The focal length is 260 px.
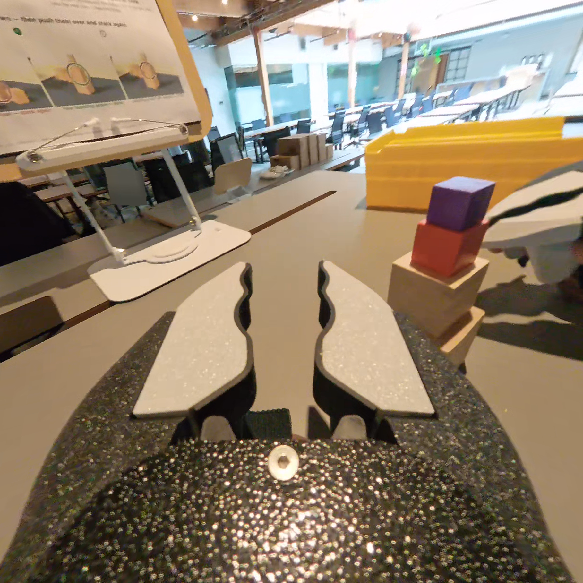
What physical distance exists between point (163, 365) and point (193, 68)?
0.515 m

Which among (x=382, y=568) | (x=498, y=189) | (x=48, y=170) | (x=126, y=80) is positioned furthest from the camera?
(x=498, y=189)

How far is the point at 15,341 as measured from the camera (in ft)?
0.907

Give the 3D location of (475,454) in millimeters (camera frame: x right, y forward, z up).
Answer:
(39, 57, -35)

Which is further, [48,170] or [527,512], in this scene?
[48,170]

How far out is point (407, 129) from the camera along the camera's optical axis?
1.810 feet

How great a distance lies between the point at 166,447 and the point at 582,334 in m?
0.303

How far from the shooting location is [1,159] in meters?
0.280

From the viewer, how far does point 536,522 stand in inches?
1.90

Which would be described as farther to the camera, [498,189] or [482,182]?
[498,189]

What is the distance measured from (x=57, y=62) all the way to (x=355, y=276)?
0.434m

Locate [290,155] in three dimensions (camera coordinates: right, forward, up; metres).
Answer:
(-0.017, 2.647, 1.405)

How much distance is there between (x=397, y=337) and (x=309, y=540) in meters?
0.059

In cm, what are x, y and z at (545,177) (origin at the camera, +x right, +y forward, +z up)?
(20.2, 20.9, 9.1)

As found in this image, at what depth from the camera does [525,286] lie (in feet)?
0.868

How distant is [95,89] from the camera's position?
322 millimetres

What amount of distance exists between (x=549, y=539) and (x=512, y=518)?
0.421 feet

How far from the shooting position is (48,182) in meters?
4.154

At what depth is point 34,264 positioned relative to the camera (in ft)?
5.192

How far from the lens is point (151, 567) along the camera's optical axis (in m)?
0.038

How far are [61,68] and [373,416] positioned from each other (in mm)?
478

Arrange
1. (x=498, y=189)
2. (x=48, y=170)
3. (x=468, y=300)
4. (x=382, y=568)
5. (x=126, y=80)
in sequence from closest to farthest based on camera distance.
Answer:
(x=382, y=568) → (x=468, y=300) → (x=48, y=170) → (x=126, y=80) → (x=498, y=189)

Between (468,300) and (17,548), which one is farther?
(468,300)
